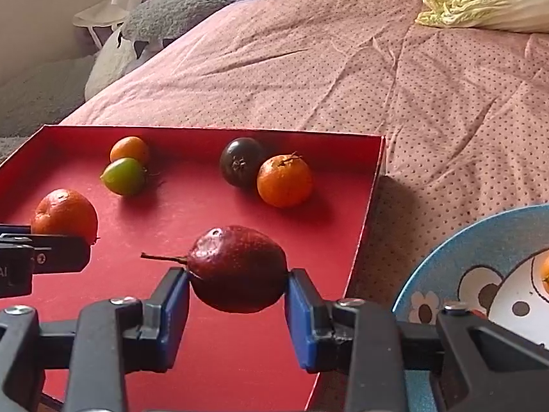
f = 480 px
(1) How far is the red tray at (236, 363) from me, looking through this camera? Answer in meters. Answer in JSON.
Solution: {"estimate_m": 0.245}
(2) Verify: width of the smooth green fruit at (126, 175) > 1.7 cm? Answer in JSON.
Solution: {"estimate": true}
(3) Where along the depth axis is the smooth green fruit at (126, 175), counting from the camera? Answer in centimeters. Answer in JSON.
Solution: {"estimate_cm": 37.2}
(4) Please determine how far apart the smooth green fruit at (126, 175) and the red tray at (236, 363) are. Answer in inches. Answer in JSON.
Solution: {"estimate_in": 7.2}
